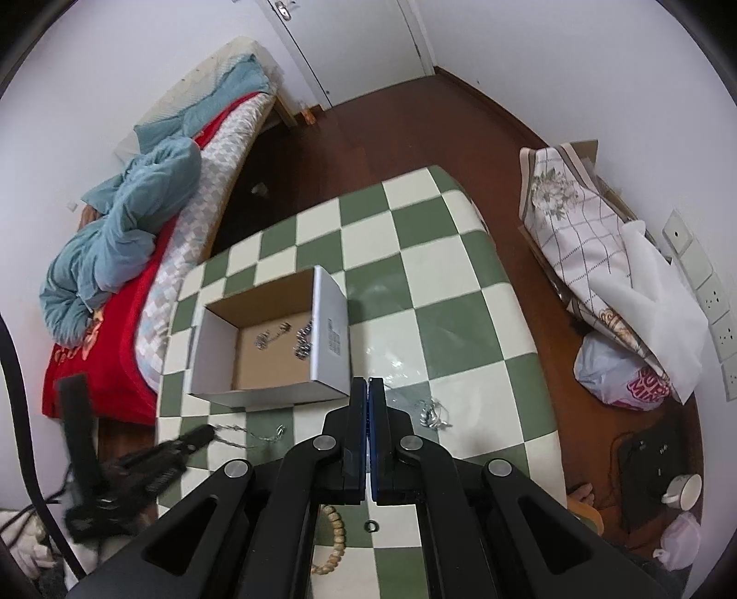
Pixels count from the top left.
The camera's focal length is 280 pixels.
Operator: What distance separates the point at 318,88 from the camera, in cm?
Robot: The point at 318,88 sits about 164.5cm away.
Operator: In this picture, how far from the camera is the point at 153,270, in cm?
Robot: Somewhere near 55.5cm.
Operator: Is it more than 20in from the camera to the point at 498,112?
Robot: Yes
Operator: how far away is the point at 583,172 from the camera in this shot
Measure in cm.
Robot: It's about 49.6cm away.
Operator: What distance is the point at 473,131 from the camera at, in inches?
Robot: I'd say 43.4in.
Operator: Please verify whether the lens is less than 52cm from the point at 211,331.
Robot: Yes
